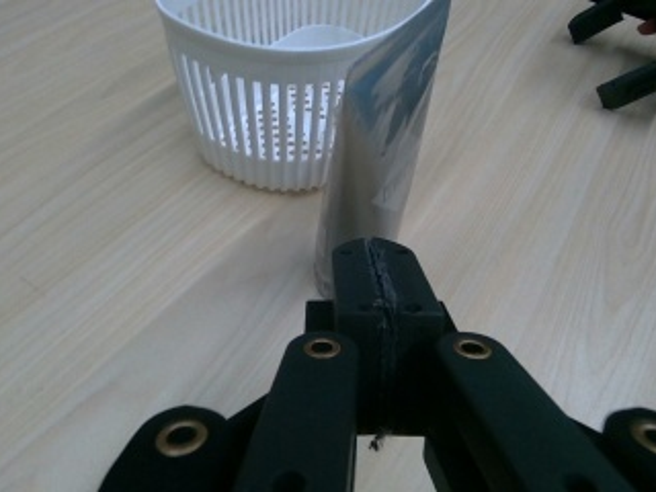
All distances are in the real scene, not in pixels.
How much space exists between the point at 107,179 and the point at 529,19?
1.324 feet

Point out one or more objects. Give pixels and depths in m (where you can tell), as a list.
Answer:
- grey tube (380,175)
- white basket (275,83): 0.202 m

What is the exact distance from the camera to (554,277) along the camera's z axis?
25.6 cm

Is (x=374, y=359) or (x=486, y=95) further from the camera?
(x=486, y=95)

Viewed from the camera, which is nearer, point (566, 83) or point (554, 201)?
point (554, 201)

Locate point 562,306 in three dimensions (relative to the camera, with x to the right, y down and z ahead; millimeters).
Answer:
(131, 34, 246)

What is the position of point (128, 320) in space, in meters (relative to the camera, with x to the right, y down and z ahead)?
(-0.100, 0.037, 0.222)

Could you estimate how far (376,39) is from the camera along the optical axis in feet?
0.65

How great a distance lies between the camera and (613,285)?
25.6cm

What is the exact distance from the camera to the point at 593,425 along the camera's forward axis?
0.21m

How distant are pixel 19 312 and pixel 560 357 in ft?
0.90

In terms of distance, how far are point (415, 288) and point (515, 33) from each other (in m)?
0.41

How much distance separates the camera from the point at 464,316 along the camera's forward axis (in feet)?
0.78

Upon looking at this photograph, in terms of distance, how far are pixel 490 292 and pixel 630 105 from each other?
0.23m

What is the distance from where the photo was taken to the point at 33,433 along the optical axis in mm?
190

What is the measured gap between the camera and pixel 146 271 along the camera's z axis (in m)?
0.24

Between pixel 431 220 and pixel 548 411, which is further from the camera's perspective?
pixel 431 220

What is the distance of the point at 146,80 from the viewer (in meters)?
0.33
